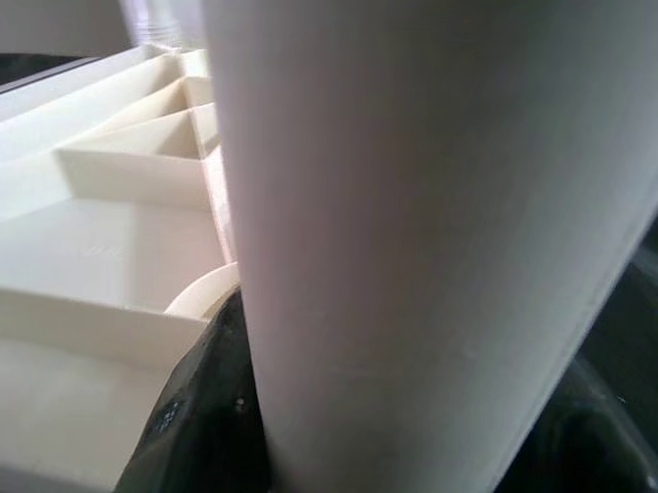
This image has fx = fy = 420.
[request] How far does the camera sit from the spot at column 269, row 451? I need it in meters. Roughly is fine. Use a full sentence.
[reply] The spot at column 269, row 451 has a depth from the camera of 0.06 meters.
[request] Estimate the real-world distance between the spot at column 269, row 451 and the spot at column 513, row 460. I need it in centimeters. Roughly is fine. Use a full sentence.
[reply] The distance of the spot at column 269, row 451 from the spot at column 513, row 460 is about 4 centimeters.
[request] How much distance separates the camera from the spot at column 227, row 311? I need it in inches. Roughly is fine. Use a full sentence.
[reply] The camera is separated from the spot at column 227, row 311 by 3 inches.
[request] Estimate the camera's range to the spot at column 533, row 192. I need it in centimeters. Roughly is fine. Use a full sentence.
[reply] From the viewpoint of this photo, the spot at column 533, row 192 is 5 centimeters away.
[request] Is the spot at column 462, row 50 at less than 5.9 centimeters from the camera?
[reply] Yes
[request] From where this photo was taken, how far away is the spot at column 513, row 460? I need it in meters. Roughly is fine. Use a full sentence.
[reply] The spot at column 513, row 460 appears at a camera distance of 0.06 meters.
